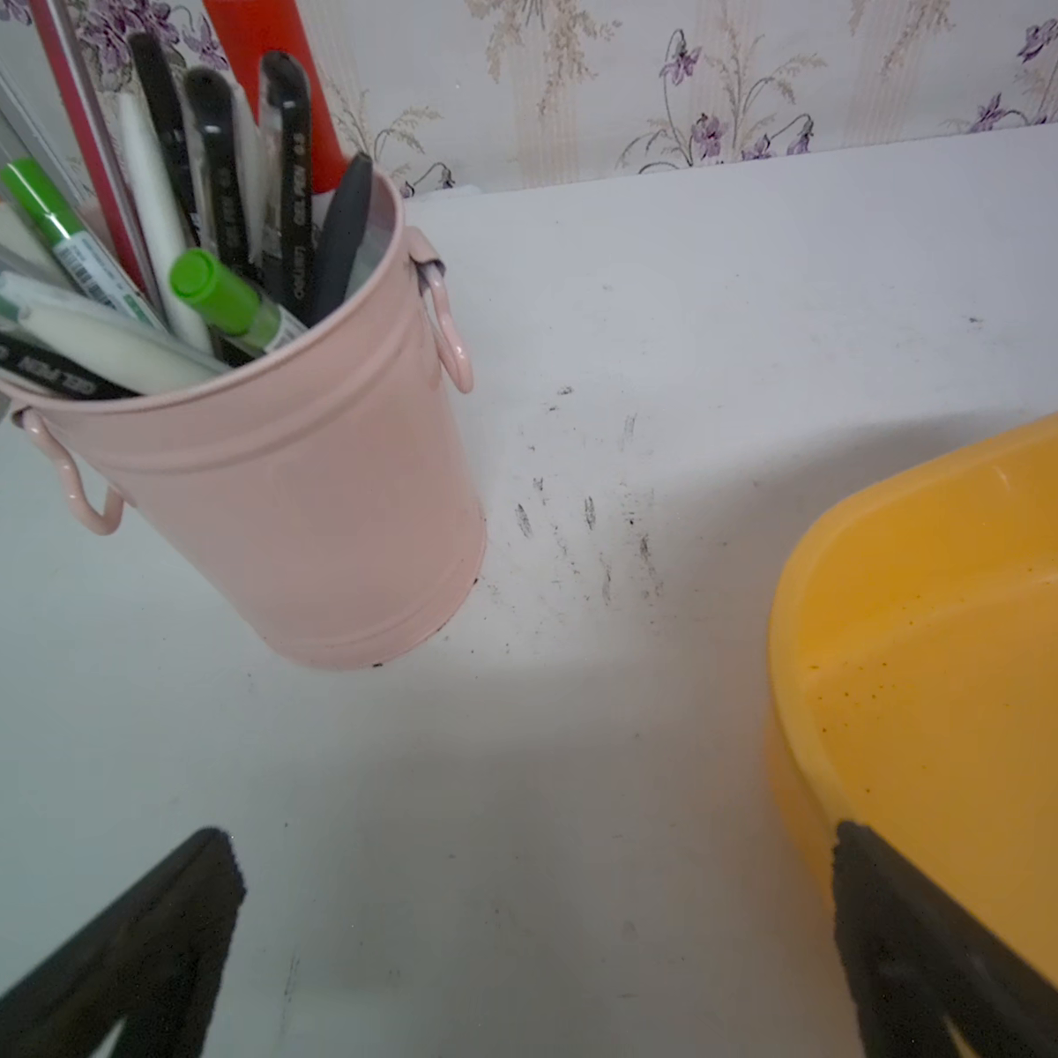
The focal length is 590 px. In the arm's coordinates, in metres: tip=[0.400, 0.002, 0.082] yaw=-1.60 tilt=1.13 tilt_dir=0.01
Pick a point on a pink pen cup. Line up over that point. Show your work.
Pink pen cup: at (293, 468)
Spot straight below the gripper: (572, 915)
Gap right in the image ≈ -0.054 m
Gap up in the image ≈ 0.070 m
Image right, in the arm's axes = (cos(yaw), sin(yaw)) = (cos(-1.60), sin(-1.60)) = (-0.029, -1.000)
Image up, in the arm's axes = (-sin(yaw), cos(yaw)) = (1.000, -0.029)
Move = gap right · image right + gap up · image up = -0.054 · (-0.029, -1.000) + 0.070 · (1.000, -0.029) = (0.072, 0.052) m
New position = tip + move = (0.400, 0.002) + (0.072, 0.052) = (0.472, 0.054) m
Length of the move = √(0.072² + 0.052²) = 0.089 m
Lined up to begin with (within 0.02 m)? 0.089 ≥ 0.02, so no
